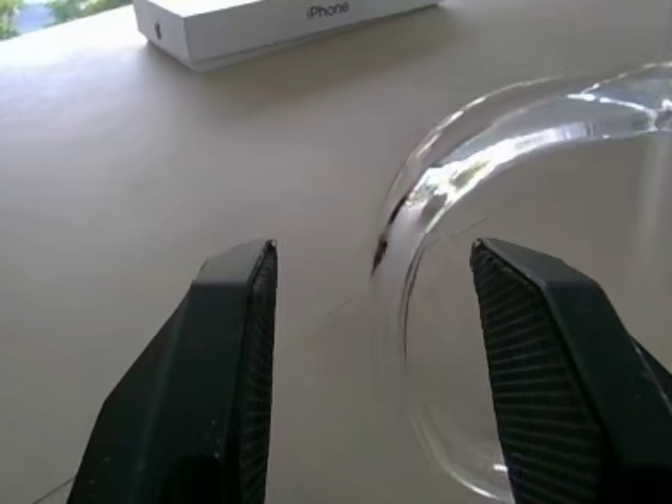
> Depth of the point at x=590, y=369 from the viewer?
The camera is 2.7in from the point at x=590, y=369.
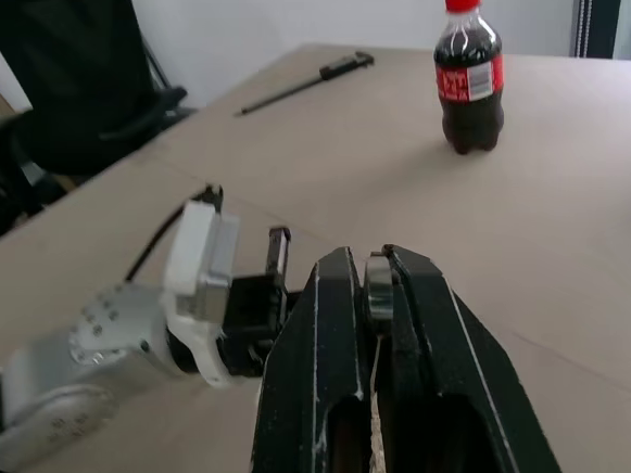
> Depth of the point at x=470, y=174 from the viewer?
The camera is 15.4in from the point at x=470, y=174.
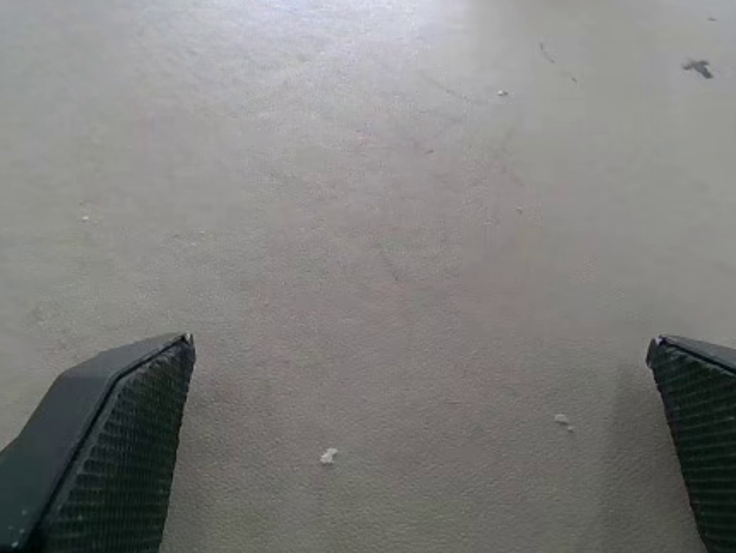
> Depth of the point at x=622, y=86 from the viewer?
The camera is 6.8in from the point at x=622, y=86.
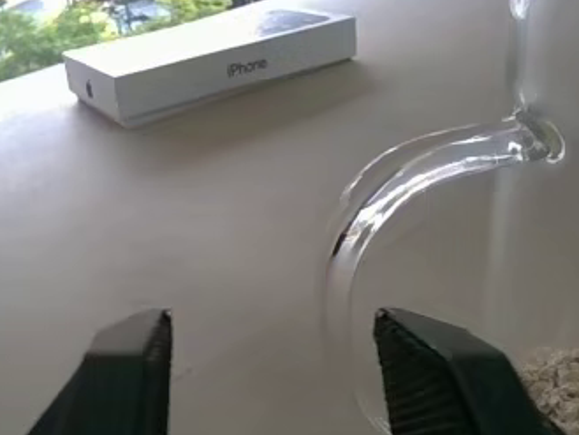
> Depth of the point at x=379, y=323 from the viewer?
The camera is 4.0in from the point at x=379, y=323.
